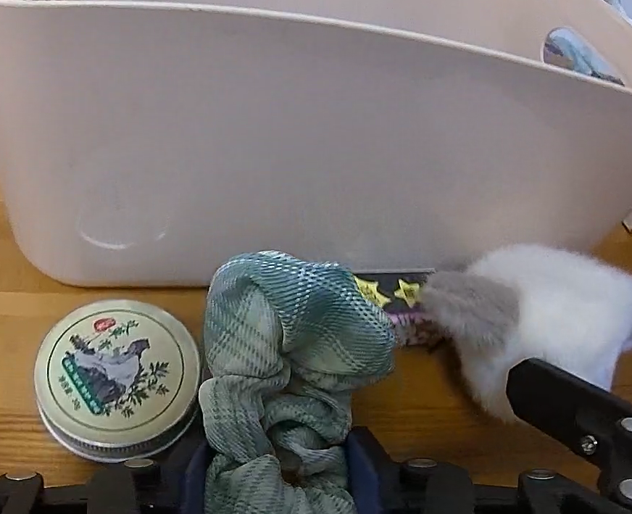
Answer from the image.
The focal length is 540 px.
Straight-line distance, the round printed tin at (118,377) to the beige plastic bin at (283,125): 8.6 cm.
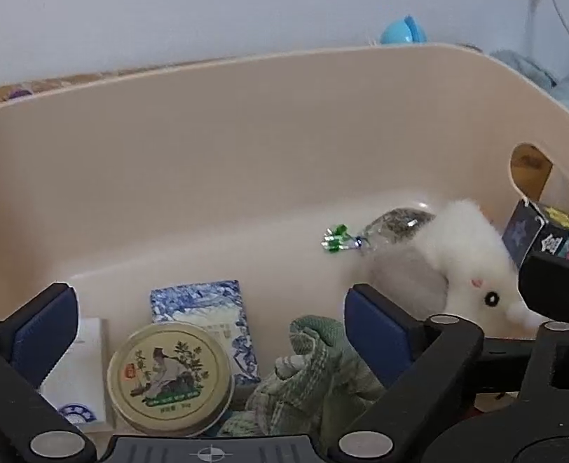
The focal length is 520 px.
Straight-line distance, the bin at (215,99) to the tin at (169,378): 13.5 cm.
